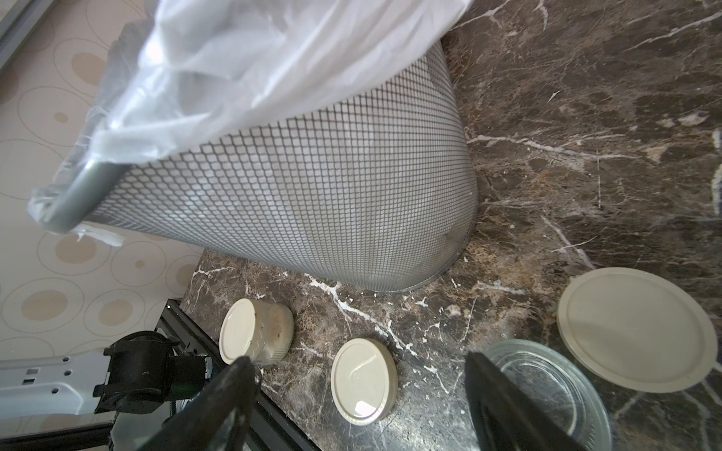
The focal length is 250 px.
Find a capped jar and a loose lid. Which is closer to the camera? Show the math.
Capped jar: at (256, 331), depth ≈ 32.7 cm
Loose lid: at (636, 327), depth ≈ 18.0 cm
Compare the depths: 18.0 < 32.7
Closer: loose lid
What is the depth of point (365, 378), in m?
0.278
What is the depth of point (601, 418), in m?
0.142
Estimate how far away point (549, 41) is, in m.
0.315
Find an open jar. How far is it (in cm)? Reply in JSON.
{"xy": [547, 374], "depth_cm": 20.7}
